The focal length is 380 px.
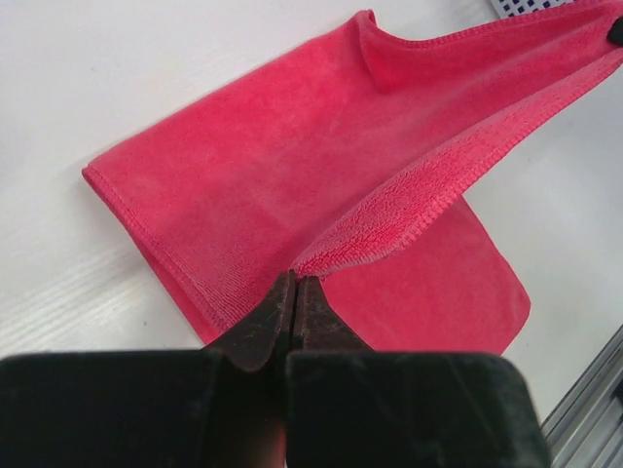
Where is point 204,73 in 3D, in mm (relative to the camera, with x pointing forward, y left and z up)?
(296, 85, 129)

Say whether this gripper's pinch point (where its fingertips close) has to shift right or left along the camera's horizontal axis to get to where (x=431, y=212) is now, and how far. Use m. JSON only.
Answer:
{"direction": "right", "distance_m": 0.053}

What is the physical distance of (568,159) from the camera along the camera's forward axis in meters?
0.448

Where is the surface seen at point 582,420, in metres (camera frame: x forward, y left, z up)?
(0.421, -0.300, -0.202)

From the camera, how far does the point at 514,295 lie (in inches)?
15.40

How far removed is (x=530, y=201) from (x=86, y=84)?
0.432 meters

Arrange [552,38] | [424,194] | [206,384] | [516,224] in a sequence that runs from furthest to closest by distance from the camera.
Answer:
[516,224] → [552,38] → [424,194] → [206,384]

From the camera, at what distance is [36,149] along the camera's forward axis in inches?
9.87

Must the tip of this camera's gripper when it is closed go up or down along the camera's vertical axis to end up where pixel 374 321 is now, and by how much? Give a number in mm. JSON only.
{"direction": "down", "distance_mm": 54}

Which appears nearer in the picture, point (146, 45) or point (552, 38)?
point (552, 38)

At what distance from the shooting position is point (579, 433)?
41.7 cm

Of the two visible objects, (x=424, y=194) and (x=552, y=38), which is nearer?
(x=424, y=194)

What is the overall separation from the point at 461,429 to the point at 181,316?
0.272m

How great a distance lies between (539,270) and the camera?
0.414 meters

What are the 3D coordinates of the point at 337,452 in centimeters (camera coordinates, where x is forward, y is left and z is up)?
(2.9, -0.2, -1.6)

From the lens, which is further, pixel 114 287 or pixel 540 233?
pixel 540 233

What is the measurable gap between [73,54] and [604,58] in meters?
0.339

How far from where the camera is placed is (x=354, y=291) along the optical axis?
0.325m

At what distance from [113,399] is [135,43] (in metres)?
0.315

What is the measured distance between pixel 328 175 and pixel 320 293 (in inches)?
7.64

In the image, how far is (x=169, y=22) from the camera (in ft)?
0.948

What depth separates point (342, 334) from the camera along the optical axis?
3.34 inches

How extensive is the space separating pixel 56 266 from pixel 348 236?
0.210 metres

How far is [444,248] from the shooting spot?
1.192ft

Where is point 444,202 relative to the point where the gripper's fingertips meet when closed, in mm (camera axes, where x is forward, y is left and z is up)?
(5, -59, 31)

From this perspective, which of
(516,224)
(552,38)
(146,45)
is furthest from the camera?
(516,224)

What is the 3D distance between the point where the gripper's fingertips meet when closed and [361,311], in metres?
0.187
